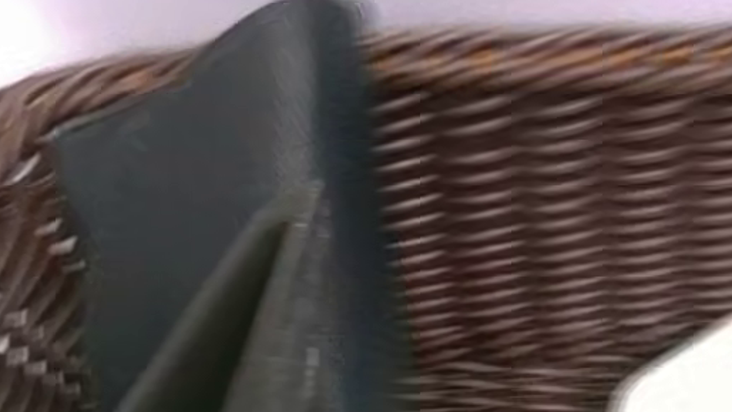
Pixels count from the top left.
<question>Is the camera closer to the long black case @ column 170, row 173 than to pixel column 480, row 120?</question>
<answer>yep</answer>
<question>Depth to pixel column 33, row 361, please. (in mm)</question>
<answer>204 mm</answer>
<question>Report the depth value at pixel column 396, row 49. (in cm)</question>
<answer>20.2 cm</answer>
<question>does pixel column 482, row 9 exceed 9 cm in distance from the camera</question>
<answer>yep</answer>
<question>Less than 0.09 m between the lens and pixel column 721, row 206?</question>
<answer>nope</answer>
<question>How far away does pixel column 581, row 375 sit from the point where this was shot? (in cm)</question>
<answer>25.2 cm</answer>
